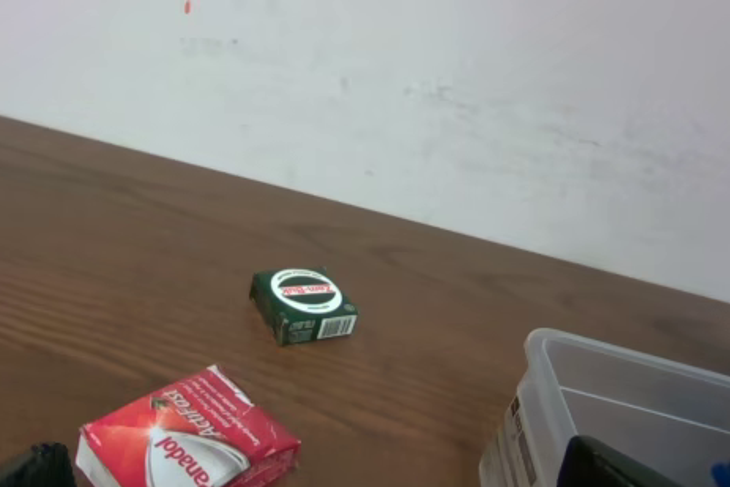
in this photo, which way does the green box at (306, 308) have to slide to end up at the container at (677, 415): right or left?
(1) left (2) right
(2) right
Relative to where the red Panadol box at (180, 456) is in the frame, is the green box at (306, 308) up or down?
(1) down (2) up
(2) up
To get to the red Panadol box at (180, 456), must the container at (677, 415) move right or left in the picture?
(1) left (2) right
(1) left
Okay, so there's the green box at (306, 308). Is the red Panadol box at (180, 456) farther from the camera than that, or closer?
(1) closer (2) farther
(1) closer
